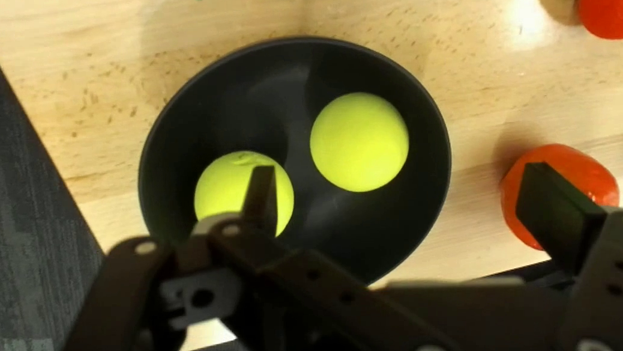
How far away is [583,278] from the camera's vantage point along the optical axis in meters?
0.082

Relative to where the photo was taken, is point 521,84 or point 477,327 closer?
point 477,327

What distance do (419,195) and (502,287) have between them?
17.4cm

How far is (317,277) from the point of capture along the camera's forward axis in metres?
0.087

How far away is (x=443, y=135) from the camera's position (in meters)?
0.227

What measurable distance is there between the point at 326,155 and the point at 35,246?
118.7 cm

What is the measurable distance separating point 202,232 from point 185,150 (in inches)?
5.82

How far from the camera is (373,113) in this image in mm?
233

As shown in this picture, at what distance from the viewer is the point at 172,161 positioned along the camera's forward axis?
9.59 inches

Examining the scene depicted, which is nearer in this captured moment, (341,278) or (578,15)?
(341,278)

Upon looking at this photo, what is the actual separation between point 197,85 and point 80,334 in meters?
0.159

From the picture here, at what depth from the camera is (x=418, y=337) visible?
0.070m

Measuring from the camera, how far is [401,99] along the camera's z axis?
239 millimetres

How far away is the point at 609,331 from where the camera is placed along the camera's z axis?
70 mm

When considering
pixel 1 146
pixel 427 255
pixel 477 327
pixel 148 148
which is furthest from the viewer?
pixel 1 146

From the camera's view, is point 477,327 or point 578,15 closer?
point 477,327

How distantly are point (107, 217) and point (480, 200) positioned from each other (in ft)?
0.831

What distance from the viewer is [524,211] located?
0.150 m

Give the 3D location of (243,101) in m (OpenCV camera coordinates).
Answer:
(-0.039, -0.044, 0.261)

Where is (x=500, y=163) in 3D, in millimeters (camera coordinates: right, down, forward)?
(131, -9, 299)

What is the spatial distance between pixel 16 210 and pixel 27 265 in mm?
164

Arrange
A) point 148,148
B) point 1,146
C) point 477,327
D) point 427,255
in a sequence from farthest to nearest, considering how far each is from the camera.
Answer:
point 1,146 → point 427,255 → point 148,148 → point 477,327

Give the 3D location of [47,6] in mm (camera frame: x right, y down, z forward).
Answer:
(-135, -87, 232)
